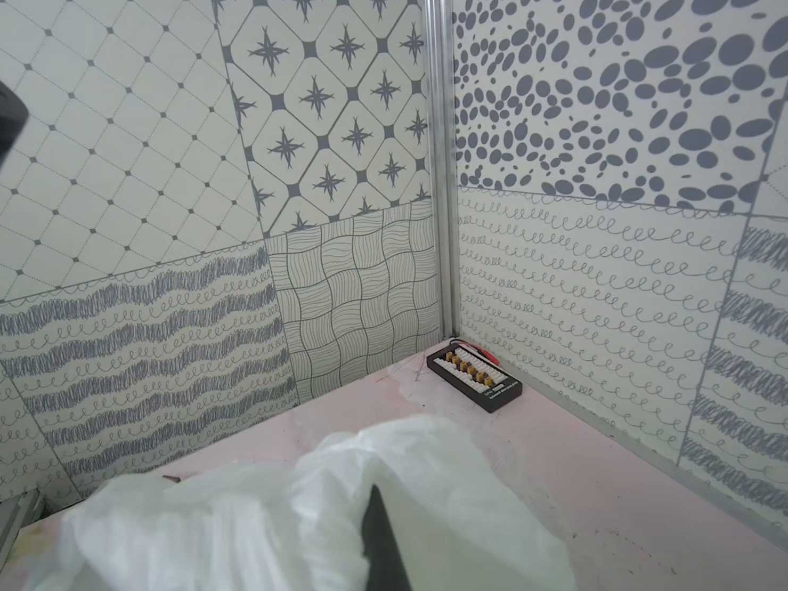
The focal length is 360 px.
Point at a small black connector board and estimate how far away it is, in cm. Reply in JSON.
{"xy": [459, 364], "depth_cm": 59.2}
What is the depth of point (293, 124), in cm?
51.3
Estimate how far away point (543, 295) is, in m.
0.53
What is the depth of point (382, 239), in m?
0.63
